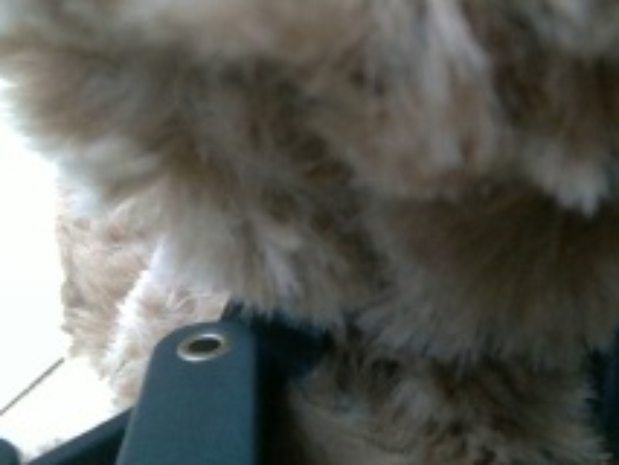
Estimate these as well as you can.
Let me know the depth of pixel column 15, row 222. approx. 28.5 cm
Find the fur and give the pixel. column 446, row 414
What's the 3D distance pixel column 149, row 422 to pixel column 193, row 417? approx. 0.4 cm
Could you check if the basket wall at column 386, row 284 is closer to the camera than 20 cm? can't see any basket wall
